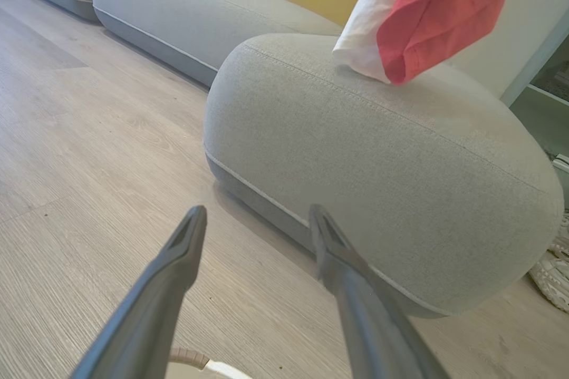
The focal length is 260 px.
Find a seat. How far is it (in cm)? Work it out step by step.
Location: (377, 174)
Edge pixels: (225, 59), (538, 258)
Size in pixels = sqrt((538 - 225)^2 + (258 - 59)^2) = 371 px
Actual size ≈ 56.8 cm
Depth = focal length * actual size / size in pixels = 260 * 56.8 / 371 = 39.8 cm
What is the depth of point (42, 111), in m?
0.69
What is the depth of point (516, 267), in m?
0.33
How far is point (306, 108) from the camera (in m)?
0.40
